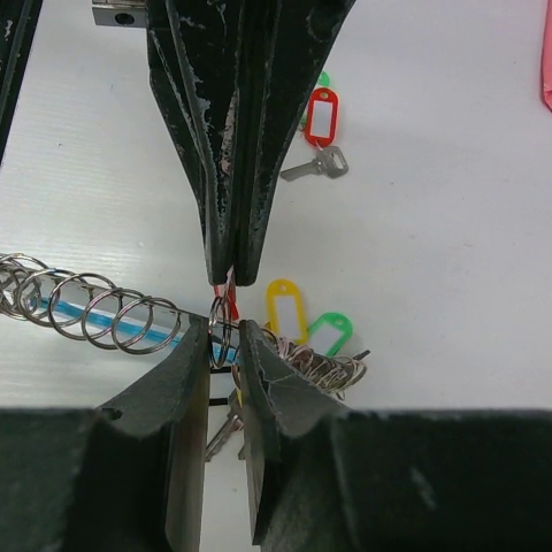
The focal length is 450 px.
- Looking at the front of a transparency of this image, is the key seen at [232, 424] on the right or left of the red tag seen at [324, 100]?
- Left
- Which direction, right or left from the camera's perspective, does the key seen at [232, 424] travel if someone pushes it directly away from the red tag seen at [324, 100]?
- Left
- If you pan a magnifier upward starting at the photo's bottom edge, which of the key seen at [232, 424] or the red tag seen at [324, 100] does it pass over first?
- The key
